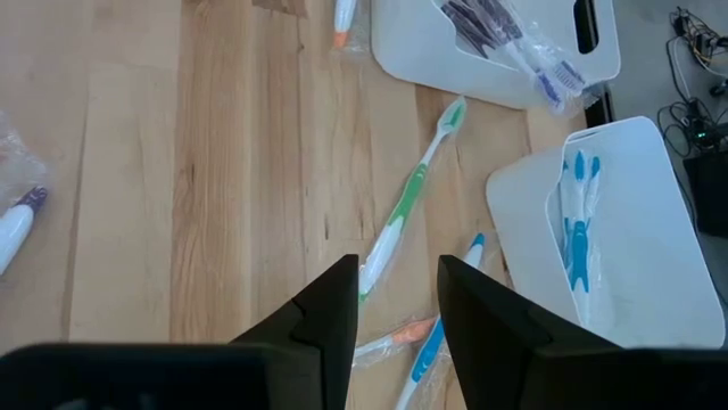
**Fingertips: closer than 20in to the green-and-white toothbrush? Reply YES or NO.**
YES

